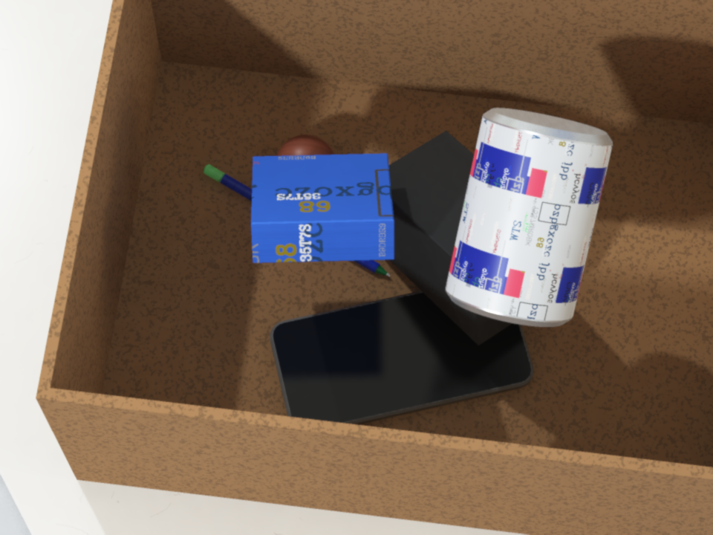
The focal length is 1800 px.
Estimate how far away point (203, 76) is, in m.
1.217
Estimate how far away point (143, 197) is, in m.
1.184
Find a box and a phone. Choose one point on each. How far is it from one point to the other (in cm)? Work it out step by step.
Box: pixel (321, 208), depth ≈ 103.9 cm
Phone: pixel (391, 361), depth ≈ 113.6 cm
Offset in the image plane ≈ 10.2 cm
Depth offset = 113.6 - 103.9 = 9.7 cm
Distance = √(offset in the image plane² + depth offset²) = √(10.2² + 9.7²) = 14.1 cm
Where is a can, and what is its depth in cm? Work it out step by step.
Position in the image: (528, 217)
Edges: (506, 321), (550, 116)
Size in pixels = √((550 - 506)² + (321 - 116)²) = 210 px
Real size ≈ 11.9 cm
Depth = focal length × real size / size in pixels = 1800 × 11.9 / 210 = 102.0 cm
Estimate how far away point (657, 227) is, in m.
1.182
